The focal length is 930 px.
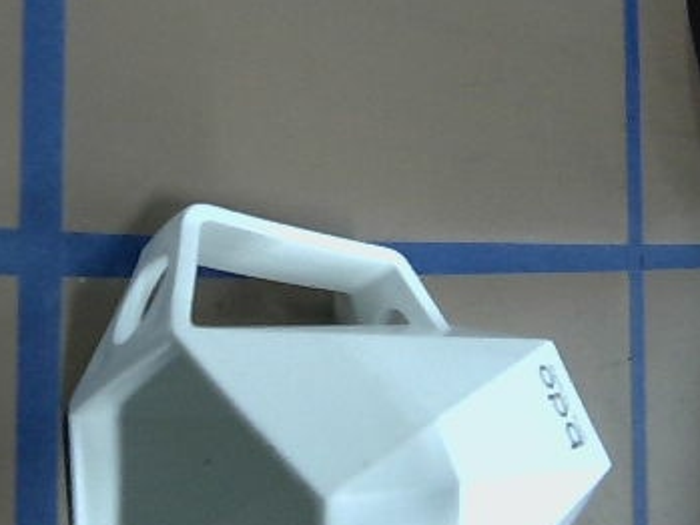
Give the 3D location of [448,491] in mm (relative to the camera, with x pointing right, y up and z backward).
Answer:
(17, -41, -170)

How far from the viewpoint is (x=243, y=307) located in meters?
0.233

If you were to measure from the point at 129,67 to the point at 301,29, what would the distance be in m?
0.058

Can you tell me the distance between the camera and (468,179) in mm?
296

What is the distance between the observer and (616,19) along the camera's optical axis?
368mm

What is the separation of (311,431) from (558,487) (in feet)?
0.223

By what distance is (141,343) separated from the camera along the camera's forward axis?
182mm

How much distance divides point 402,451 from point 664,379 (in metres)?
0.264

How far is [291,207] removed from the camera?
238mm

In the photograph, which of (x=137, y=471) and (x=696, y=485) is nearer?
(x=137, y=471)

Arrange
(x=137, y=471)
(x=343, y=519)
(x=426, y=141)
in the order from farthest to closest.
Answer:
(x=426, y=141) > (x=137, y=471) > (x=343, y=519)

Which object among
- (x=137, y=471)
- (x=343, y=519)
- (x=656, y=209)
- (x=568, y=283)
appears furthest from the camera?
(x=656, y=209)

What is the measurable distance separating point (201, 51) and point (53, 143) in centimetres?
4.4

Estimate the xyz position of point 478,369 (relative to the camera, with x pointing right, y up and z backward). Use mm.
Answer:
(27, -23, -200)

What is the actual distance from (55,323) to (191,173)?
0.155 ft

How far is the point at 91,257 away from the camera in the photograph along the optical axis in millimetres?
198

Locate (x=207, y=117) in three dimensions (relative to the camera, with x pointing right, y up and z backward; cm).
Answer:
(-3.4, 3.4, -21.6)

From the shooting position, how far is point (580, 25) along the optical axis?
13.67 inches

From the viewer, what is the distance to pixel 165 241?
204 mm

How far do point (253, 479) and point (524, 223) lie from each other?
0.187 meters

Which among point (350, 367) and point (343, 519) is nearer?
point (343, 519)

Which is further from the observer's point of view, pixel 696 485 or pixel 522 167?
pixel 696 485

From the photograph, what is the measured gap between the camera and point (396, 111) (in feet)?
0.884
